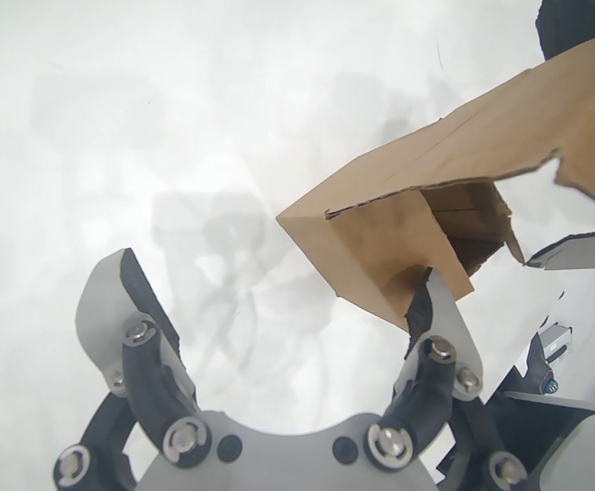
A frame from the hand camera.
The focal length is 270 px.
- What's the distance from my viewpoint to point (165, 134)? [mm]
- Close to 163 millimeters.
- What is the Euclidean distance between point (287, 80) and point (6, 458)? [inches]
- That's roughly 12 inches.
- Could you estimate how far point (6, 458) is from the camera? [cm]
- Roughly 14 centimeters from the viewpoint.
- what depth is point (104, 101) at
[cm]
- Depth: 15 centimeters.
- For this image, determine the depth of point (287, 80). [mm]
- Approximately 185 millimeters.
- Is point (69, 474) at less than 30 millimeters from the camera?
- no
